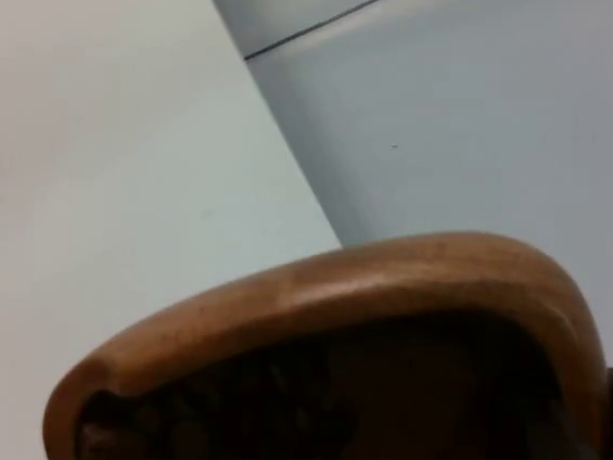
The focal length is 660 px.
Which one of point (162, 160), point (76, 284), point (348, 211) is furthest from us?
point (348, 211)

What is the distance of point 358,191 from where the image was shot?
0.598 meters

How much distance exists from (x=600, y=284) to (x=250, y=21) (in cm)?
35.4

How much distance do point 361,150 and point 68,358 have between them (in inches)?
11.47

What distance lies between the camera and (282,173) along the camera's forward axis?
0.555m

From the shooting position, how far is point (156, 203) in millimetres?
463

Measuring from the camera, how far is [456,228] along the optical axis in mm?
563

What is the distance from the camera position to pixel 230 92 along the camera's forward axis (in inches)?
20.65

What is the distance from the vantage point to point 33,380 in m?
0.389

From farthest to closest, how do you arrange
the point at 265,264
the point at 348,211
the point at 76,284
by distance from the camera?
the point at 348,211 > the point at 265,264 > the point at 76,284

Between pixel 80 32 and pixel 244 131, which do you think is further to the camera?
pixel 244 131

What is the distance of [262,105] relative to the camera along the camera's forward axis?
547mm

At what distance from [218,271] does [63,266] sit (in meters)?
0.119

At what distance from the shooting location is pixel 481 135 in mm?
507

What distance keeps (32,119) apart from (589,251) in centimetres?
41.1

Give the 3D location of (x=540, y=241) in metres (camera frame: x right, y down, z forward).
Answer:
(0.189, 0.009, 0.534)

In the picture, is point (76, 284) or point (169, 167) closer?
point (76, 284)

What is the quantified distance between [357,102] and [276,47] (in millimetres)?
82

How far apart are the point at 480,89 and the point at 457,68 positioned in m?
0.023

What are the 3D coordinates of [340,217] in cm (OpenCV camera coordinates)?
(3.2, -1.2, 62.9)

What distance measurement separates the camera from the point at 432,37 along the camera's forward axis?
0.482 m

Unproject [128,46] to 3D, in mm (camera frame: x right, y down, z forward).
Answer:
(-123, -127, 463)

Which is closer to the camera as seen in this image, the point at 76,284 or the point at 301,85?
the point at 76,284
